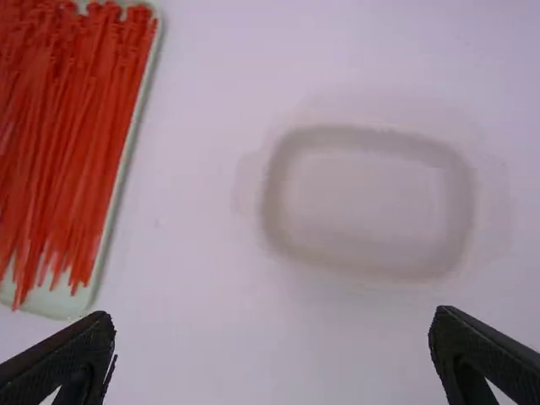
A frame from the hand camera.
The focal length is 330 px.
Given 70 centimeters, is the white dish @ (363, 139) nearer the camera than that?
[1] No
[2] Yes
2
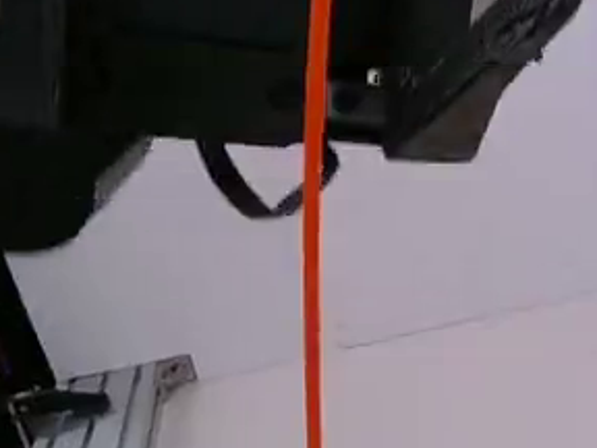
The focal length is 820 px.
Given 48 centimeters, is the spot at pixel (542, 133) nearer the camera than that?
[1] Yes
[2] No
2
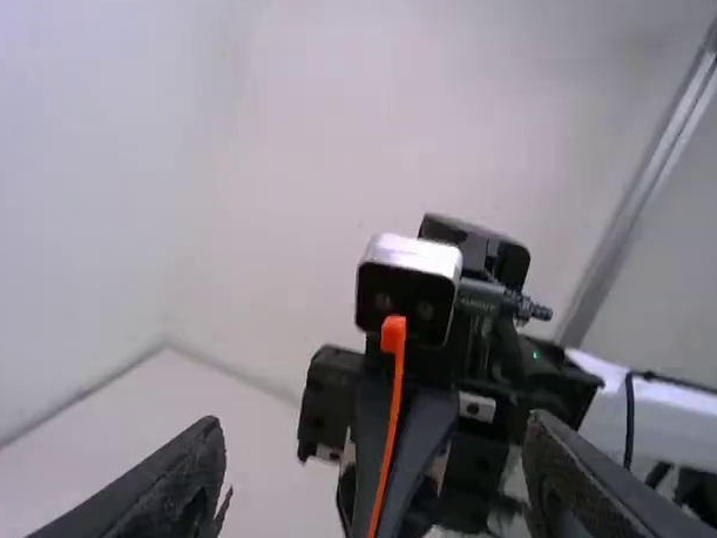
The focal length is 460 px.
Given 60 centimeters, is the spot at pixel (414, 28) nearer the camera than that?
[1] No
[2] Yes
1
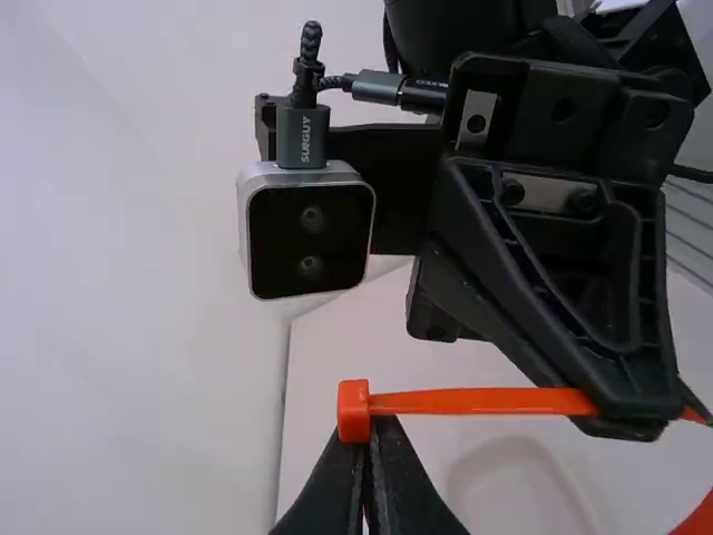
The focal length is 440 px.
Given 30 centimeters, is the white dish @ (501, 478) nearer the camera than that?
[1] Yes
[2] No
2
